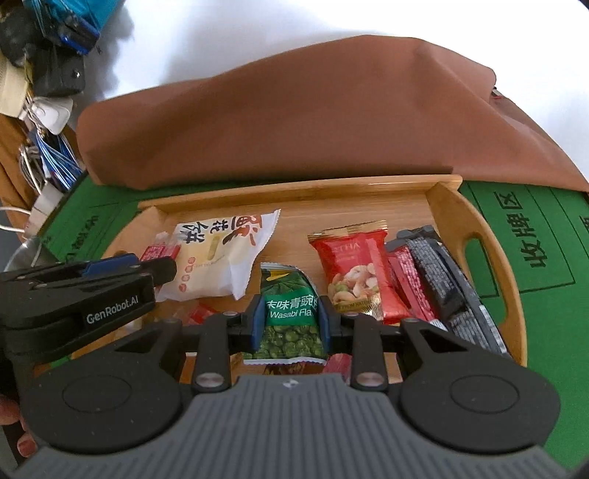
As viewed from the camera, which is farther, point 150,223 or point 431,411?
point 150,223

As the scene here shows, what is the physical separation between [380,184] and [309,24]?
1.950 feet

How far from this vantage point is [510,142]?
9.61 inches

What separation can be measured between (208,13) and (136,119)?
1.643 feet

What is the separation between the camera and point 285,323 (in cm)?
13.3

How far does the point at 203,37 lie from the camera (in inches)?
23.97

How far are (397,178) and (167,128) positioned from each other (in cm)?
30.6

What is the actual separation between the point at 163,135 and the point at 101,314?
12.73 inches

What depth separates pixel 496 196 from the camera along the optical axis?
0.832 feet

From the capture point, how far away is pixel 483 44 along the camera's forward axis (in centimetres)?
47.8

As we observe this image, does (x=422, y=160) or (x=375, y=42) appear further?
(x=375, y=42)

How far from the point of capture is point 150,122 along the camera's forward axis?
33.0 centimetres

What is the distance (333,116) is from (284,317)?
10.67 inches

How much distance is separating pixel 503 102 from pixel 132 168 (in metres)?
0.713

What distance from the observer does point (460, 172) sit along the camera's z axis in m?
0.263

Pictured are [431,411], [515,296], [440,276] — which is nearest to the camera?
[431,411]

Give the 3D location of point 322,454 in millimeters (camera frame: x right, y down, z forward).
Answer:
(5, 37, 36)

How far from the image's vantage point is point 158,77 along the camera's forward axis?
71.4 cm

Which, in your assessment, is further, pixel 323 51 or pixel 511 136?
pixel 323 51

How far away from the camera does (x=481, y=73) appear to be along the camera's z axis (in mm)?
377

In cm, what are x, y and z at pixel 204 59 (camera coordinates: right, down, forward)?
(-26.0, -53.2, 66.7)

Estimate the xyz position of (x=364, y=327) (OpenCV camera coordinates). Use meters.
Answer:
(0.025, 0.031, 0.087)

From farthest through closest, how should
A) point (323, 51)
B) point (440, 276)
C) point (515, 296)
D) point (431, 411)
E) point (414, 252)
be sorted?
1. point (323, 51)
2. point (414, 252)
3. point (440, 276)
4. point (515, 296)
5. point (431, 411)
